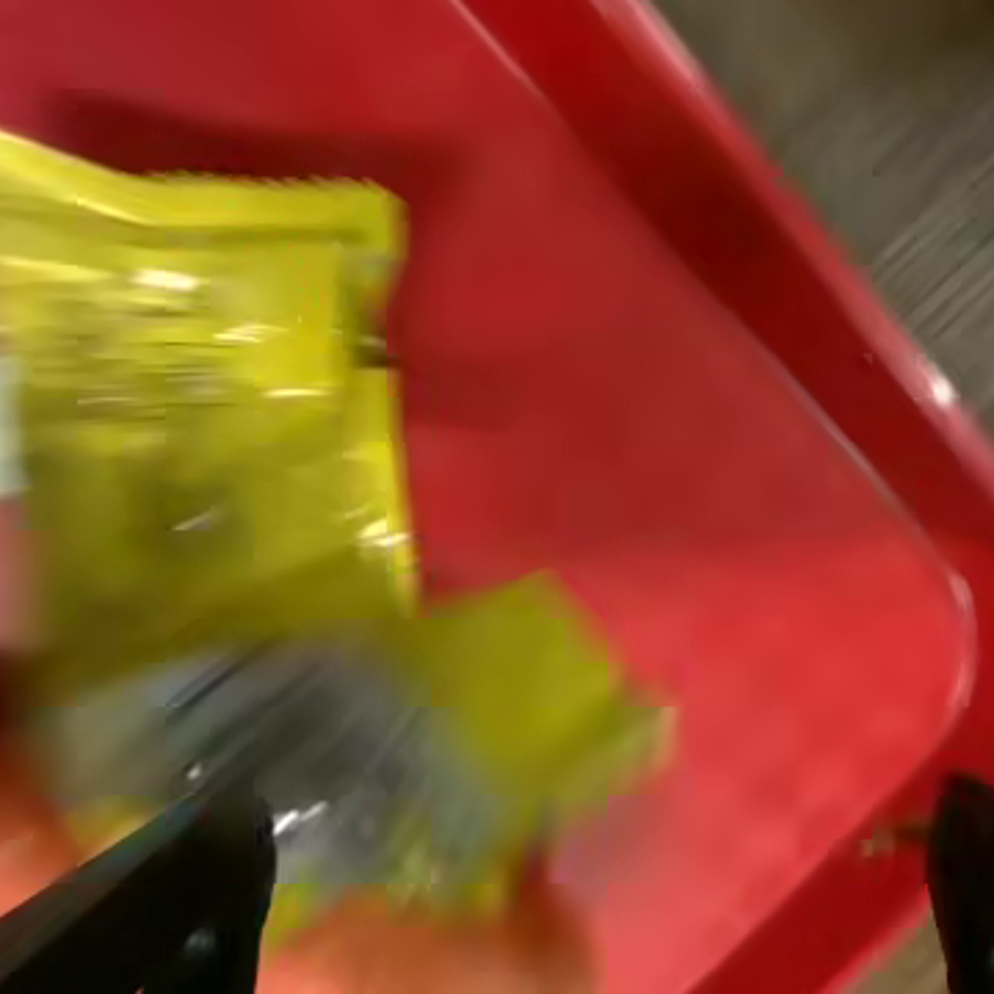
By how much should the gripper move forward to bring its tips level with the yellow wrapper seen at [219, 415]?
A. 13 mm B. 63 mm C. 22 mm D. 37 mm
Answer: D
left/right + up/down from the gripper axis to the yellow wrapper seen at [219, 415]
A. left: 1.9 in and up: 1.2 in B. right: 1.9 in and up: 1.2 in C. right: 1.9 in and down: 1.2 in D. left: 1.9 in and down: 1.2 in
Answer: A
